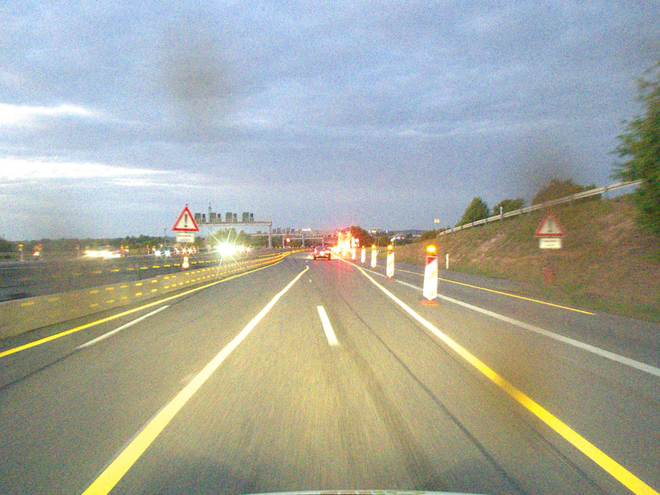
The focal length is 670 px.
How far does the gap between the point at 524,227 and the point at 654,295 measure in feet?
79.6

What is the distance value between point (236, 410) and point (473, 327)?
285 inches

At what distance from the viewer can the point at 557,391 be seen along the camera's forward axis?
699 cm

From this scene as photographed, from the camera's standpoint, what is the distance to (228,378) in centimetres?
758

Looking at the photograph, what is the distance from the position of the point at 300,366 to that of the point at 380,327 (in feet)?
14.3

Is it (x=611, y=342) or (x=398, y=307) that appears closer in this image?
(x=611, y=342)

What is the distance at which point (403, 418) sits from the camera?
5891mm

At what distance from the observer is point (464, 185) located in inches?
702

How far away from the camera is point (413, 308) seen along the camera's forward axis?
16124 millimetres

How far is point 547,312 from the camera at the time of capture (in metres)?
15.6

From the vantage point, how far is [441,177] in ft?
58.5

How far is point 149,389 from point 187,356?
209 centimetres

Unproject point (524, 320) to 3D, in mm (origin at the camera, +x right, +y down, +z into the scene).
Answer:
(4030, 1443, 13772)

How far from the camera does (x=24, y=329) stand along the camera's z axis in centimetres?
1110

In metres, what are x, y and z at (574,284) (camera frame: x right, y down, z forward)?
(9.60, 1.38, 26.03)

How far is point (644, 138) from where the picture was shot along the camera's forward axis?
2300 cm

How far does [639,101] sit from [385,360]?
21987 millimetres

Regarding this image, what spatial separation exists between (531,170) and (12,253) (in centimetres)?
5726

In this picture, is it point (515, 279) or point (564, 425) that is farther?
point (515, 279)

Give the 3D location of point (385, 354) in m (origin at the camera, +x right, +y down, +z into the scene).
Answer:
(0.79, 1.44, 9.42)

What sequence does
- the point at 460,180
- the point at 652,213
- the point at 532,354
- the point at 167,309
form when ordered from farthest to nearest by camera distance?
the point at 652,213
the point at 460,180
the point at 167,309
the point at 532,354

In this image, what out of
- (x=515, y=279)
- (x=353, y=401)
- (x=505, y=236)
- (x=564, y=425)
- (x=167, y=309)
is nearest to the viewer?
(x=564, y=425)

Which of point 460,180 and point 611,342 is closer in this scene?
point 611,342
